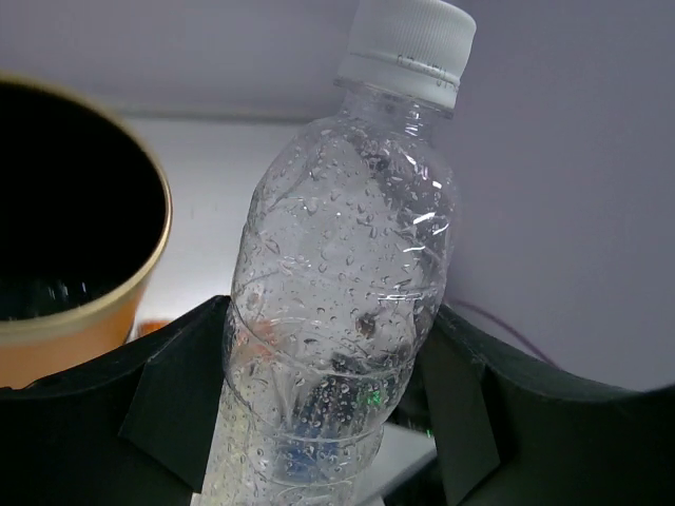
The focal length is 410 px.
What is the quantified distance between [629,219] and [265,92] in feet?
2.247

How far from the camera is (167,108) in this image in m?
0.714

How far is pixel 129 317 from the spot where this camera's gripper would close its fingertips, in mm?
304

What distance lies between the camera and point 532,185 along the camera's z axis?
2.489ft

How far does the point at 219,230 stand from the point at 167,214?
32.6 centimetres

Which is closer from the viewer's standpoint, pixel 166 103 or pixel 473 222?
pixel 166 103

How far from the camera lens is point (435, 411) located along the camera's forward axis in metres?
0.120

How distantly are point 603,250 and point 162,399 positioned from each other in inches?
30.24

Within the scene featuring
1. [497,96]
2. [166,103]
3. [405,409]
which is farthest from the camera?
[497,96]

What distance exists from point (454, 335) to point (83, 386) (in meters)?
0.079

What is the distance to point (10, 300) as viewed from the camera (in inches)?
18.11

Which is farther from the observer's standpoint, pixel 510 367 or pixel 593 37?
pixel 593 37

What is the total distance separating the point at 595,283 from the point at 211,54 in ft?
2.484

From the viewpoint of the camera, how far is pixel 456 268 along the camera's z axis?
3.000 ft

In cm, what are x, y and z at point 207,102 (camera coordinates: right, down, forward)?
(-24.7, -29.0, 76.1)

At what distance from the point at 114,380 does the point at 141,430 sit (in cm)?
1.2

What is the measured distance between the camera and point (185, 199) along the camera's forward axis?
0.658 m

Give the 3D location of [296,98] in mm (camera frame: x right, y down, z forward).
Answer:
(-92, -339, 870)

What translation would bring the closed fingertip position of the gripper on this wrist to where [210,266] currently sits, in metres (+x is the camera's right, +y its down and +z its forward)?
(-0.194, -0.005, 0.484)

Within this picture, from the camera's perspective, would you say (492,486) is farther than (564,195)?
No

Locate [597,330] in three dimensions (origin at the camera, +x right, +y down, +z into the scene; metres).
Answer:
(0.452, 0.126, 0.719)

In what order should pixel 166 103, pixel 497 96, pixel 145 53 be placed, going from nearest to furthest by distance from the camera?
pixel 145 53 → pixel 166 103 → pixel 497 96

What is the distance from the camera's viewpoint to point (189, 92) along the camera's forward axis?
28.76 inches

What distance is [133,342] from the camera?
3.84 inches

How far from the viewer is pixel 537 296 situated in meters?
0.789

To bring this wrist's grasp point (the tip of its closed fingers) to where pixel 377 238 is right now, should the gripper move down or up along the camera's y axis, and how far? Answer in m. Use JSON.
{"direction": "up", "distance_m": 0.021}

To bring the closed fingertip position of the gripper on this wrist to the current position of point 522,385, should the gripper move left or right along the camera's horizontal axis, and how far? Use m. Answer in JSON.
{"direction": "right", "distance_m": 0.036}
